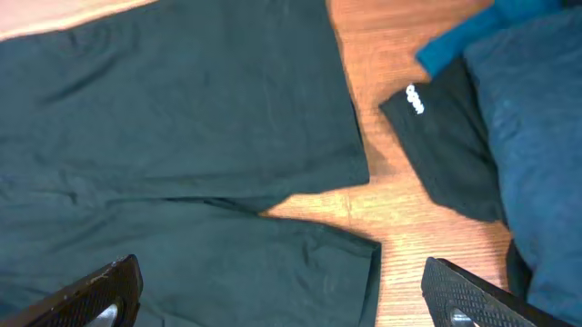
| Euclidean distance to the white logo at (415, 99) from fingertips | 247 mm |
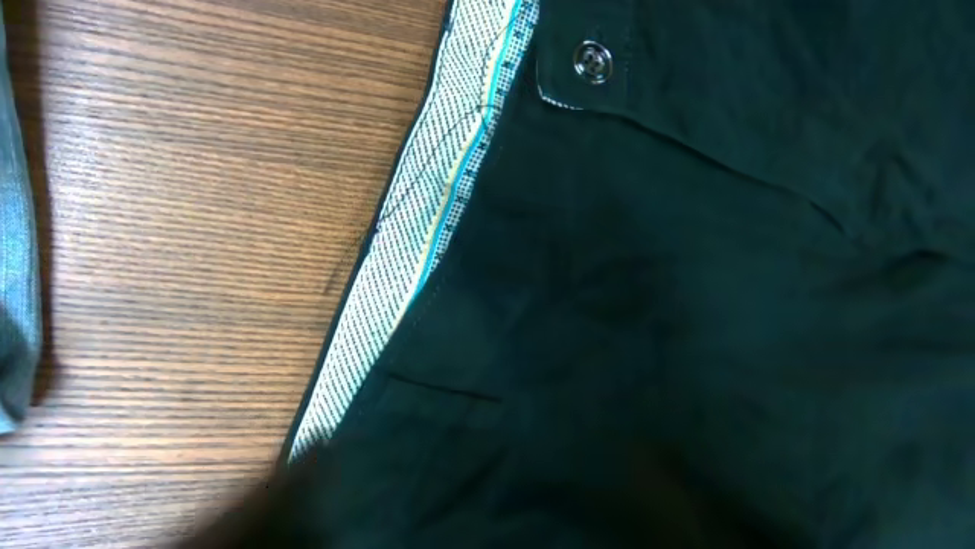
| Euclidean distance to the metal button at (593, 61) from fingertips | 137 mm |
